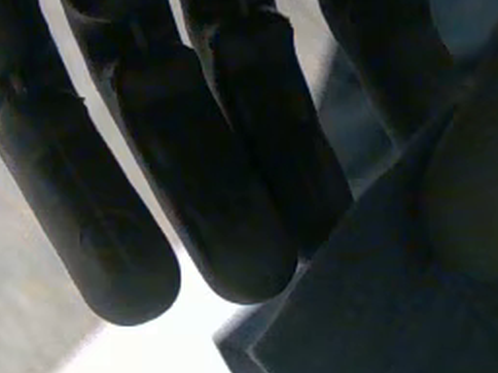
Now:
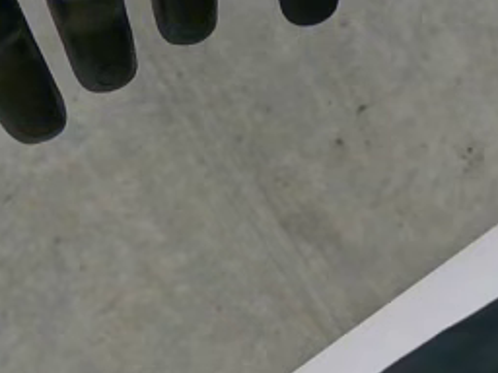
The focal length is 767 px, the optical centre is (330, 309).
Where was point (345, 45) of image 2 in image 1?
out of view
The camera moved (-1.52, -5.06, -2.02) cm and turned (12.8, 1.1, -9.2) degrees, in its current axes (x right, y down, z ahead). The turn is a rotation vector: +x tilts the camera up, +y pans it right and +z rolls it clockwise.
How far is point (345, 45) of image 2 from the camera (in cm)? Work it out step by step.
Match in image 1: out of view, so can't triangulate
Depth by eye ≈ 70.2 cm
